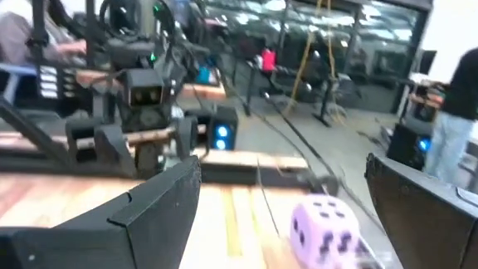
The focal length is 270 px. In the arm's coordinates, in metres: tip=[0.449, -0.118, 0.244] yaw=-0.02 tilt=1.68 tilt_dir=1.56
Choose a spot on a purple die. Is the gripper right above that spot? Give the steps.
Purple die: at (325, 226)
Going straight down, the gripper lands: below the image
Gap right in the image ≈ 0.100 m
Gap up in the image ≈ 0.225 m
Image right, in the arm's axes = (cos(yaw), sin(yaw)) = (cos(-0.02), sin(-0.02)) = (1.000, -0.020)
Image up, in the arm's axes = (-sin(yaw), cos(yaw)) = (0.020, 1.000)
Move = gap right × image right + gap up × image up = 0.100 × (1.000, -0.020) + 0.225 × (0.020, 1.000) = (0.105, 0.223) m
Target = tip + move = (0.449, -0.118) + (0.105, 0.223) = (0.554, 0.105) m
Length of the move = √(0.105² + 0.223²) = 0.246 m
Lined up (within 0.02 m)? 0.246 ≥ 0.02, so no
